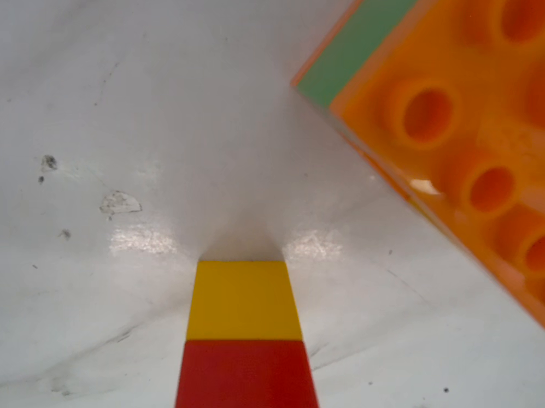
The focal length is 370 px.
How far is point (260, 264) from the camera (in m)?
0.129
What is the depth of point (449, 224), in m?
0.064
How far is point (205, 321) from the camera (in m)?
0.101
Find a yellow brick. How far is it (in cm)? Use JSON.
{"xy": [243, 306], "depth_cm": 10.7}
